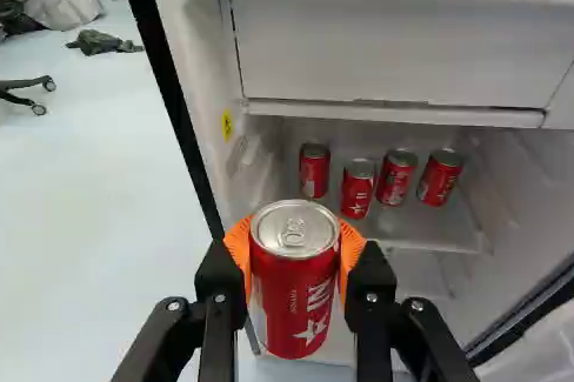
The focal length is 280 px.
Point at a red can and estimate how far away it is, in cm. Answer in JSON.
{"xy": [295, 230], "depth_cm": 16.0}
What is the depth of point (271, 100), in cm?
33.5
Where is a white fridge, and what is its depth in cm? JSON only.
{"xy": [505, 53], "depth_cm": 26.4}
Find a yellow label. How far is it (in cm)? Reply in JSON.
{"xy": [225, 121], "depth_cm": 30.2}
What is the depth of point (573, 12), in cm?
23.4
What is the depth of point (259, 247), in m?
0.15
